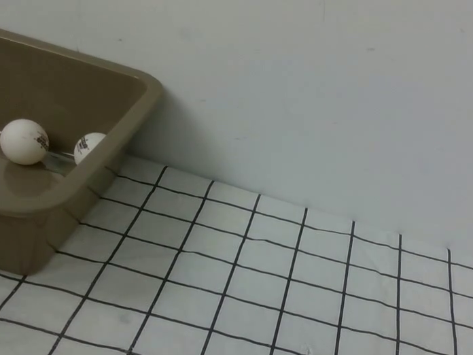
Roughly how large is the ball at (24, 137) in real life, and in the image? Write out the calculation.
Physical size: about 3.9 cm
Endpoints: (24, 119), (24, 164)
Size in the image = 164 - 119 = 45 px
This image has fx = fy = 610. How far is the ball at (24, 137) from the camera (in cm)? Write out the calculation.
Depth = focal length * physical size / size in the image = 610 * 3.9 / 45 = 52.9 cm
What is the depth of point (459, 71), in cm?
49.4
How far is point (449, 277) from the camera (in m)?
0.57
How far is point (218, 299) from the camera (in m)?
0.48
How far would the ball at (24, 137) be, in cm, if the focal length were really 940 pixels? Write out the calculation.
Depth = focal length * physical size / size in the image = 940 * 3.9 / 45 = 81.5 cm
